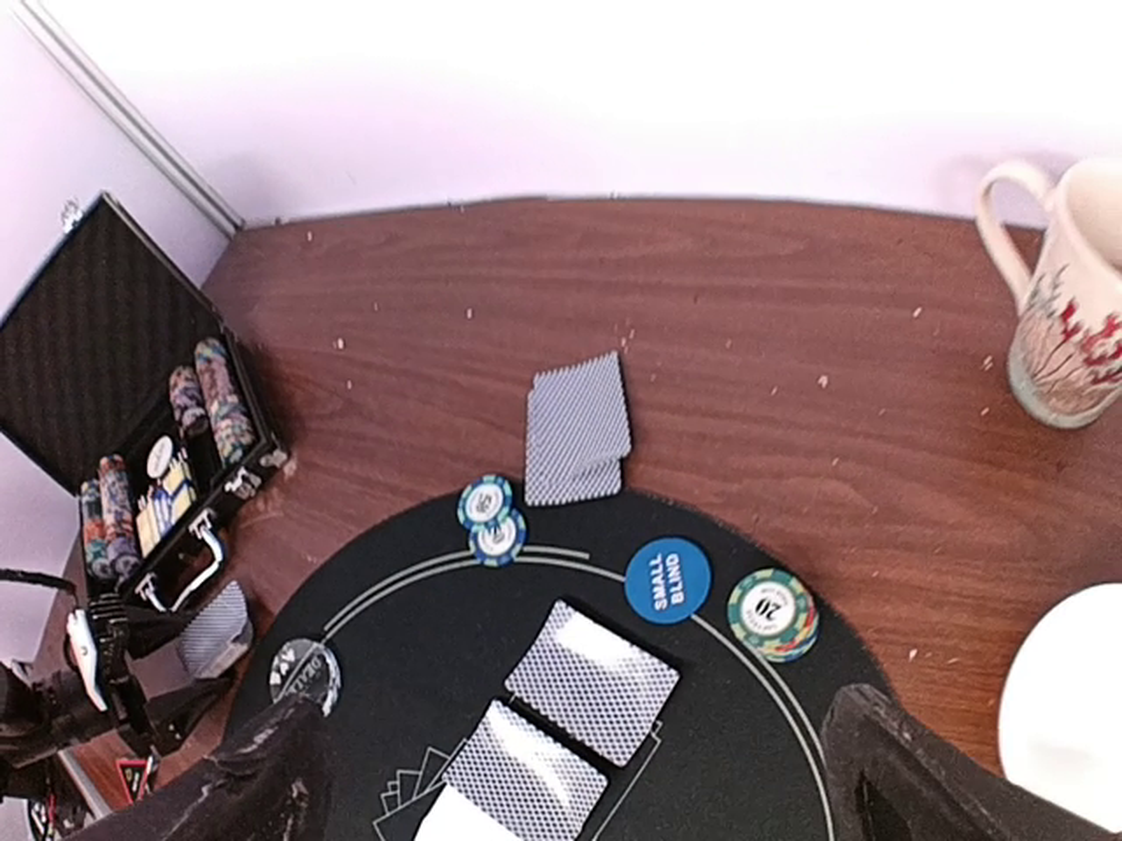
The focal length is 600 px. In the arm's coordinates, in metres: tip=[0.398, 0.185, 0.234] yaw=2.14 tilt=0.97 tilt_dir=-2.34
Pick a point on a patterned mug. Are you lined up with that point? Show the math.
Patterned mug: pixel (1065, 354)
Where the gripper would land, going straight down: (719, 722)
Offset right in the image ~ 0.214 m
Offset up in the image ~ 0.141 m
Image right, in the arm's axes = (cos(yaw), sin(yaw)) = (cos(2.14), sin(2.14)) = (-0.539, 0.842)
Image up, in the arm's axes = (-sin(yaw), cos(yaw)) = (-0.842, -0.539)
Move = offset right * image right + offset up * image up = 0.214 * (-0.539, 0.842) + 0.141 * (-0.842, -0.539) = (-0.234, 0.104) m
Goal = tip + move = (0.398, 0.185) + (-0.234, 0.104) = (0.164, 0.289) m
Length of the move = sqrt((-0.234)**2 + 0.104**2) = 0.256 m
Lined up (within 0.02 m)? 0.256 >= 0.02, so no
